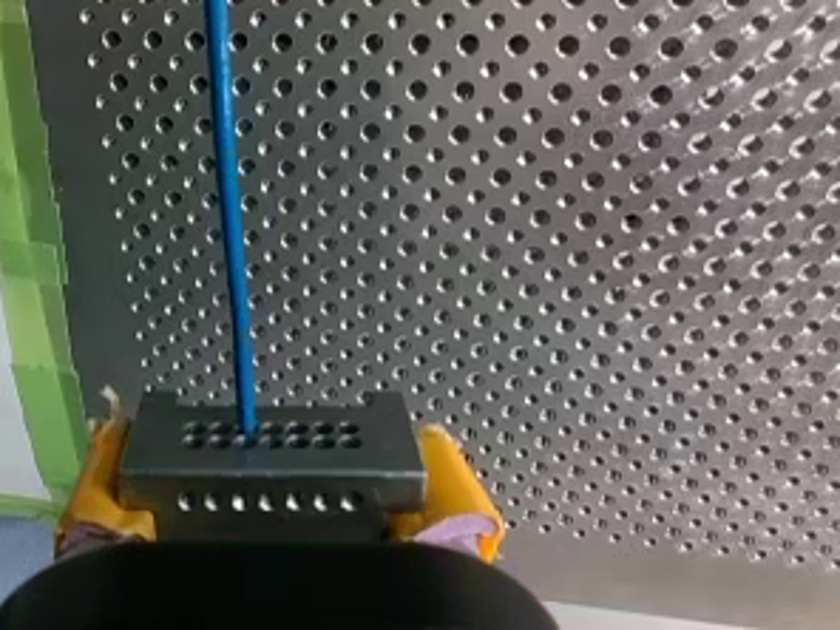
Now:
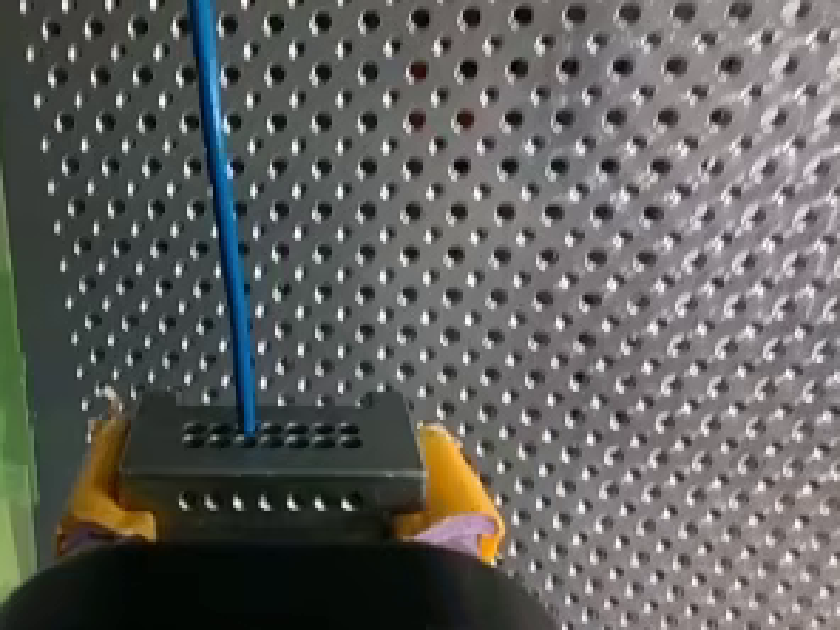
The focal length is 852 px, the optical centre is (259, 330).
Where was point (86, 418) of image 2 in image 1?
[114, 191]
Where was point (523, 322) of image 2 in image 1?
[593, 69]
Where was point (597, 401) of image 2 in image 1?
[666, 161]
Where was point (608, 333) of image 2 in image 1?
[688, 80]
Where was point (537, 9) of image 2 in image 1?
out of view
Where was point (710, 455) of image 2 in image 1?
[784, 220]
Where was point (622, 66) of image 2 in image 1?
out of view
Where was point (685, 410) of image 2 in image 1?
[762, 169]
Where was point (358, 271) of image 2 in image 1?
[412, 11]
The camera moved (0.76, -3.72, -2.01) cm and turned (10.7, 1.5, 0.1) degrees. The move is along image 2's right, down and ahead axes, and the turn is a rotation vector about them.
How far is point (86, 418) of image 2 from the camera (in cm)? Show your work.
In image 1: (114, 191)
Lens distortion: small
With the camera's turn undone = (114, 191) rotated by (-10.7, -1.5, -0.1) degrees = (93, 351)
Shift in y = 351 - 418 = -67 px
Pixels from centre = 351 - 330 = 21 px
Depth = (focal length * move down - pixels from centre * move ahead) / shift = (852 * (-3.72) - 21 * (-2.01)) / (-67) = (-3169.44 - (-42.21)) / (-67) = -3127.23 / (-67) = 46.7 cm
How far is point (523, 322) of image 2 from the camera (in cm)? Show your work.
In image 1: (593, 69)
Lens distortion: small
With the camera's turn undone = (593, 69) rotated by (-10.7, -1.5, -0.1) degrees = (555, 237)
Shift in y = 237 - 322 = -85 px
Pixels from centre = 237 - 330 = -93 px
Depth = (focal length * move down - pixels from centre * move ahead) / shift = (852 * (-3.72) - (-93) * (-2.01)) / (-85) = (-3169.44 - 186.93) / (-85) = -3356.37 / (-85) = 39.5 cm
